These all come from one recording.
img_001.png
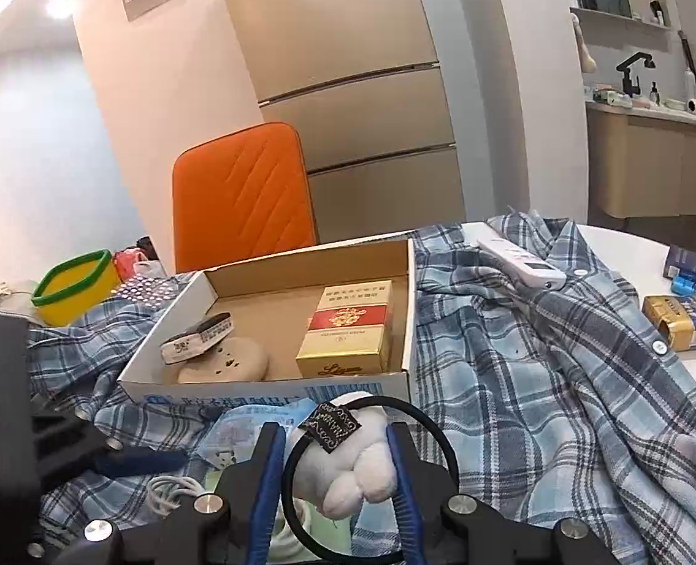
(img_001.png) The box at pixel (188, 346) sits 29 centimetres from the camera.
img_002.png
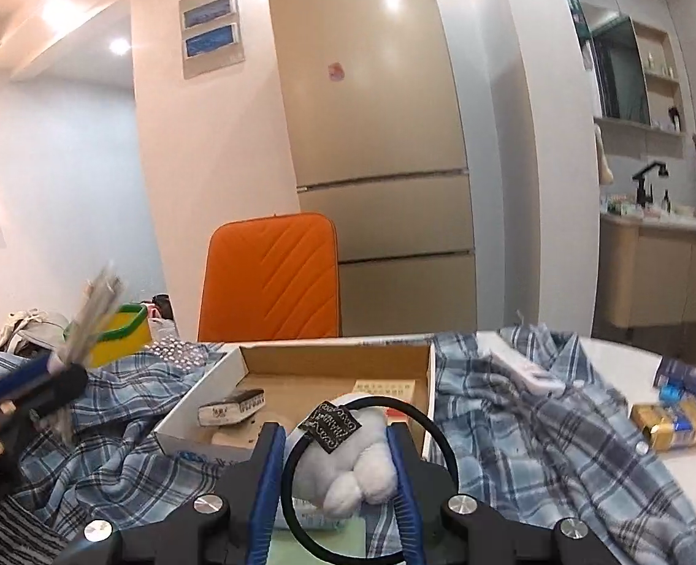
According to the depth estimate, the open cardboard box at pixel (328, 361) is 43 centimetres from the camera.
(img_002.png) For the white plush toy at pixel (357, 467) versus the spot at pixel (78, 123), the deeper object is the spot at pixel (78, 123).
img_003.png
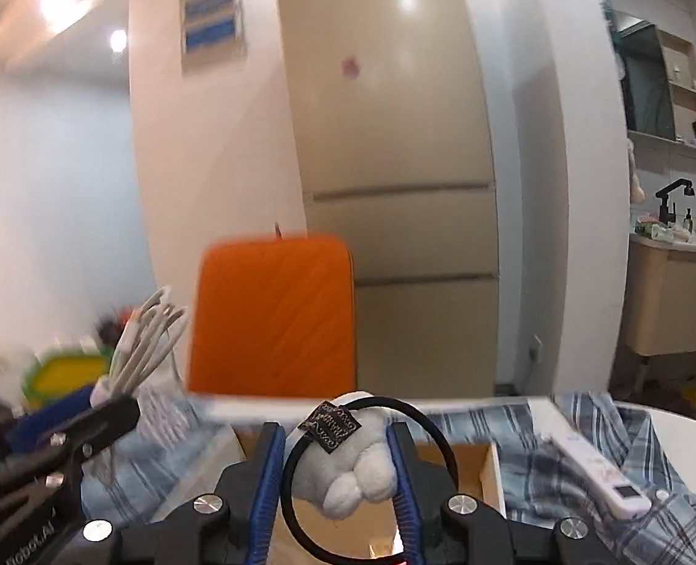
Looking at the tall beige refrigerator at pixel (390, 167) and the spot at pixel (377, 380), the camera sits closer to the tall beige refrigerator at pixel (390, 167).
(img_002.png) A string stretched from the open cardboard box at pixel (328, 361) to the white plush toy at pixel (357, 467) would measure 33 centimetres.
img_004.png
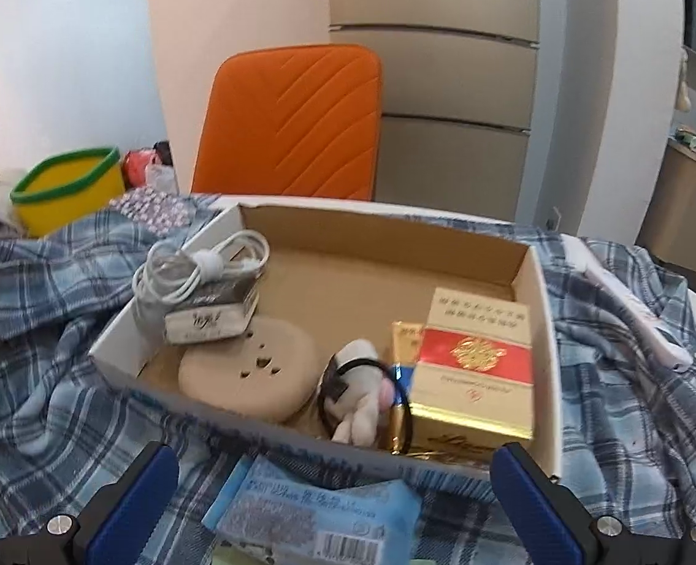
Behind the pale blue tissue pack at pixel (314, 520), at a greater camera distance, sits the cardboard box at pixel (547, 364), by 6 centimetres.
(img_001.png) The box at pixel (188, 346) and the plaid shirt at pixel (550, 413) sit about 28 centimetres from each other.
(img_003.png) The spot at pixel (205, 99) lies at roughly 144 centimetres from the camera.
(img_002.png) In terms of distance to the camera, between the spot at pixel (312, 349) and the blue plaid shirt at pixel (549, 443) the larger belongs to the spot at pixel (312, 349).
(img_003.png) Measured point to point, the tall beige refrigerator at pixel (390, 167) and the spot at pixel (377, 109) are 16 centimetres apart.
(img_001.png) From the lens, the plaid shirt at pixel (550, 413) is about 20 centimetres away.
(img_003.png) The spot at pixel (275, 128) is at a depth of 144 centimetres.
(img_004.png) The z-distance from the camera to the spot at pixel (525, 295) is 24 centimetres.
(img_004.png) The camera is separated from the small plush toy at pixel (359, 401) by 16 centimetres.
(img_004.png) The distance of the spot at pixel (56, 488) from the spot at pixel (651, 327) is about 39 centimetres.
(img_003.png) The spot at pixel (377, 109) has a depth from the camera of 92 centimetres.
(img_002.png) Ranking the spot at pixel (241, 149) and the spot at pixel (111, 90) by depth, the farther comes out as the spot at pixel (111, 90).
